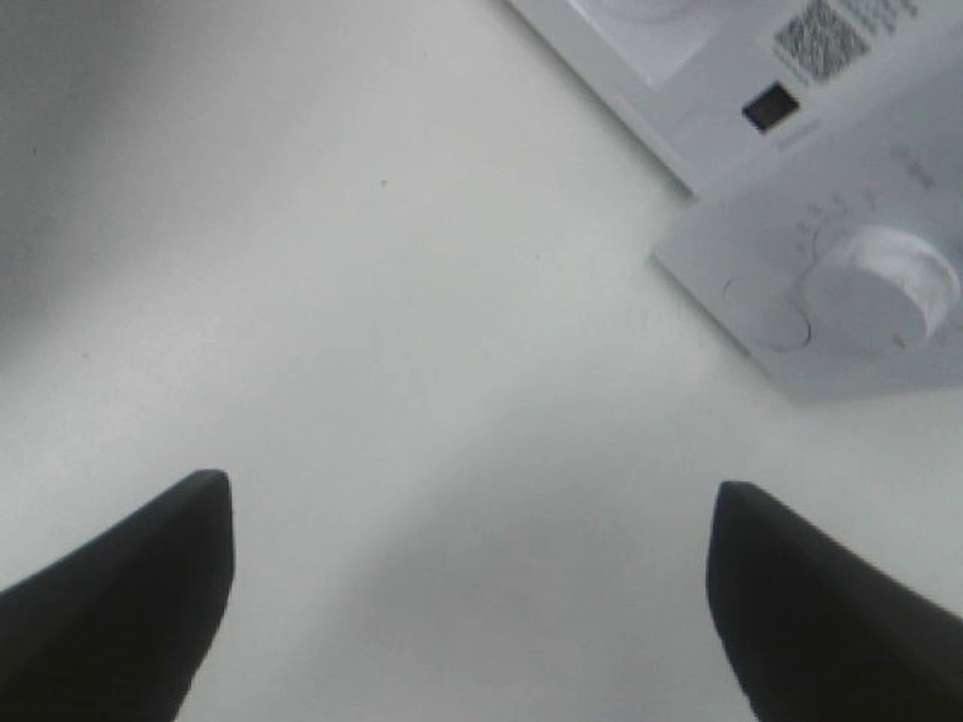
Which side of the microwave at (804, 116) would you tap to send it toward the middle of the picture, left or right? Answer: right
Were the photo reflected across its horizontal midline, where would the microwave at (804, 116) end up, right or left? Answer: right
